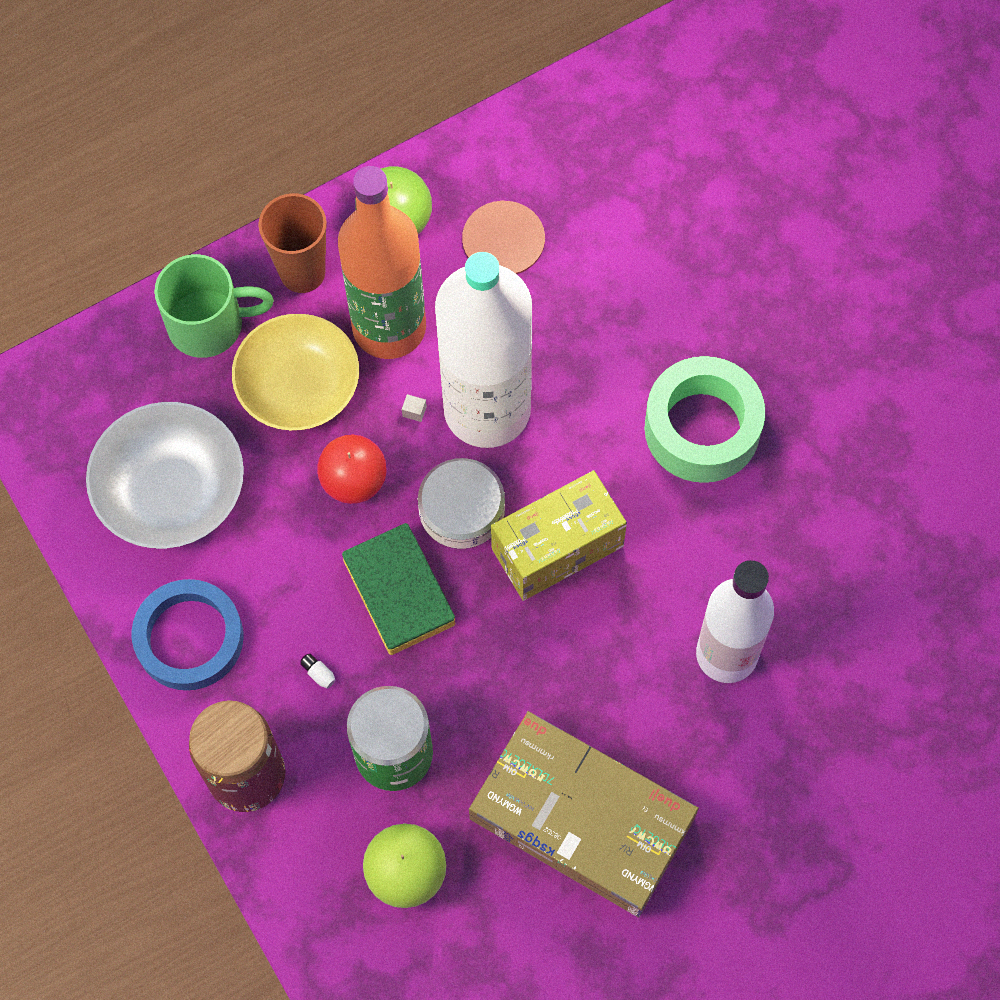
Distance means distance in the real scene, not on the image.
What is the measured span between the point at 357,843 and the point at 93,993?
27.76 inches

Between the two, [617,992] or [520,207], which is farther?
[520,207]

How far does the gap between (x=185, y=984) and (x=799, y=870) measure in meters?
0.896

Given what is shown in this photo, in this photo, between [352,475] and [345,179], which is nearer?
[352,475]

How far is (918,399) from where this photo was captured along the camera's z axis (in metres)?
2.167

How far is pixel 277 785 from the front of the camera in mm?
2003

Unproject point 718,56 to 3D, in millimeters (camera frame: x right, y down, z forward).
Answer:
(235, -476, 2310)

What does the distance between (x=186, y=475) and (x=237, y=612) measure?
162 mm

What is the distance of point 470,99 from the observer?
9.813ft

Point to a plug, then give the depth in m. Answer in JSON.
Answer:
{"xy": [317, 671], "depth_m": 2.054}

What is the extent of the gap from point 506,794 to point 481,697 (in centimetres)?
11.8

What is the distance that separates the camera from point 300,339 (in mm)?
2186

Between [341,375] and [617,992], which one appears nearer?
[617,992]

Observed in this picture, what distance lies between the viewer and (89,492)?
6.874 feet

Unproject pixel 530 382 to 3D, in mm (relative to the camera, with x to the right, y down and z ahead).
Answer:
(30, -114, 2089)

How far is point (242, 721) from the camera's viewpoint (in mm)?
1910

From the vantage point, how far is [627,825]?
77.55 inches

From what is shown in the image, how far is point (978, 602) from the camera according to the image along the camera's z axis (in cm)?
209.1
